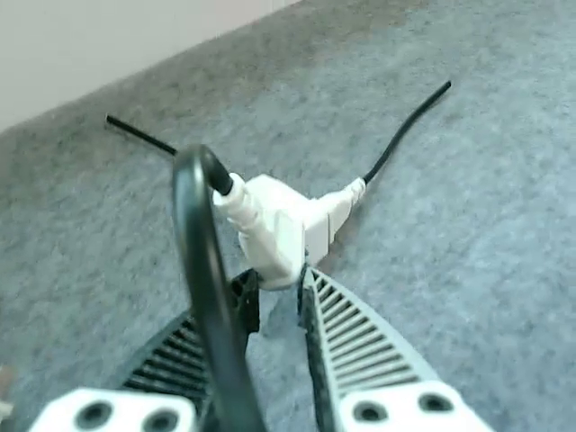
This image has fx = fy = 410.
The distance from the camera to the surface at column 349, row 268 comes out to 8 inches.
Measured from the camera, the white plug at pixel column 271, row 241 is 5 inches away.
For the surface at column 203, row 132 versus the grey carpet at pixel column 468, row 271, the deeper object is the surface at column 203, row 132.
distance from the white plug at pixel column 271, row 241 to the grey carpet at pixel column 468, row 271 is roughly 5 inches
